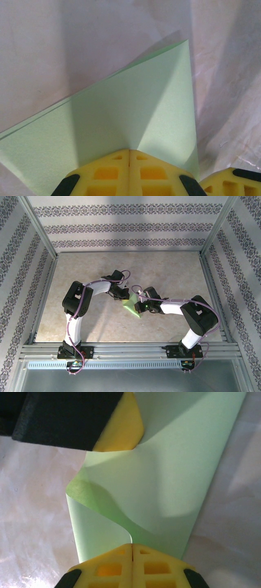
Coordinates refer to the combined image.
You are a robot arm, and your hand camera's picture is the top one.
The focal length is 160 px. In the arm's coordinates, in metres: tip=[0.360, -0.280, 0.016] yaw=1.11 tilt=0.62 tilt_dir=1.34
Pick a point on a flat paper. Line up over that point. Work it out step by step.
Flat paper: pixel (134, 106)
Spot straight below the gripper: (128, 157)
Error right in the image ≈ 0.002 m
Error up in the image ≈ 0.032 m
Image right, in the arm's axes = (cos(yaw), sin(yaw)) = (cos(1.11), sin(1.11)) = (0.445, 0.896)
Image up, in the arm's axes = (-sin(yaw), cos(yaw)) = (-0.896, 0.445)
Move = error right × image right + error up × image up = 0.002 × (0.445, 0.896) + 0.032 × (-0.896, 0.445) = (-0.028, 0.016) m
Target = tip + move = (0.360, -0.280) + (-0.028, 0.016) = (0.332, -0.264) m
Length of the move = √((-0.028)² + 0.016²) = 0.032 m
Lined up before moving (within 0.02 m)? 0.032 ≥ 0.02, so no
